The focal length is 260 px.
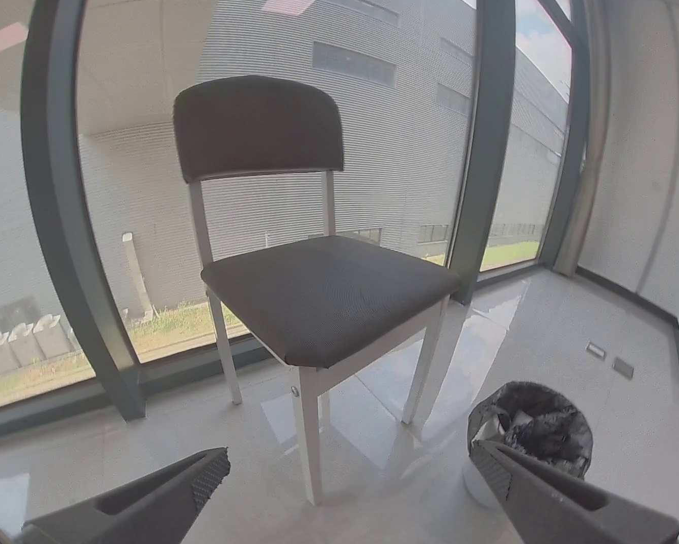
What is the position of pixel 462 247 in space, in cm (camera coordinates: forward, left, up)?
(125.8, -61.3, 13.7)

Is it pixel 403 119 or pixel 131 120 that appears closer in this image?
pixel 131 120

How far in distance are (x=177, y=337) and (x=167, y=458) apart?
14.74 inches

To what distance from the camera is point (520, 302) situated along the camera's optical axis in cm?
138.1

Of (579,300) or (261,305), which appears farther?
(579,300)

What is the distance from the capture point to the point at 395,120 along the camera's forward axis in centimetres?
91.4

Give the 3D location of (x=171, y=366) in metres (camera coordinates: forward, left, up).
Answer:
(0.700, 0.529, -0.277)

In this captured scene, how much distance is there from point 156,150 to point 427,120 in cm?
95.3

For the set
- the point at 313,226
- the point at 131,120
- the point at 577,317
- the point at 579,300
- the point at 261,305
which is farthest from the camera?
the point at 579,300

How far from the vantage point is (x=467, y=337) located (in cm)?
103.1

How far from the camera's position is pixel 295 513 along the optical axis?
0.40m

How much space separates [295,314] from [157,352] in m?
0.69

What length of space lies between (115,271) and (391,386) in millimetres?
873

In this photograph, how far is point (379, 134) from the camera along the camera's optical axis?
900 millimetres

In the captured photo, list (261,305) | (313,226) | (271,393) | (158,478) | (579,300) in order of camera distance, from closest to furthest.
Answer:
(158,478), (261,305), (271,393), (313,226), (579,300)

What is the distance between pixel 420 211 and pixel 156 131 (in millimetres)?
997

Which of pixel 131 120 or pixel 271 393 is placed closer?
pixel 131 120

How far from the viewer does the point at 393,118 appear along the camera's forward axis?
2.963 ft

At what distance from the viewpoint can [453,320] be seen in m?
1.15

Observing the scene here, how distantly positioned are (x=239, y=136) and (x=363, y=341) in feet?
1.47

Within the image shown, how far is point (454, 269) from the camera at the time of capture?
4.342ft

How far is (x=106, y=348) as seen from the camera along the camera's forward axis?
47.9 centimetres

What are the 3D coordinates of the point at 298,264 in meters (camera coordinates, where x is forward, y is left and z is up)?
(0.470, 0.072, 0.014)
